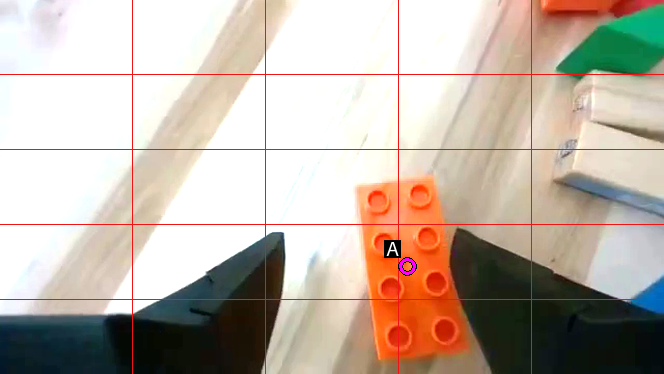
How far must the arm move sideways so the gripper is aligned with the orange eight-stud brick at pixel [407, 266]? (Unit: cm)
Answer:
1.6 right
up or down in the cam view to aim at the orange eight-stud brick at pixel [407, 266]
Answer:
down
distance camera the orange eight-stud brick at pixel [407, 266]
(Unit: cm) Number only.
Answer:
12.1
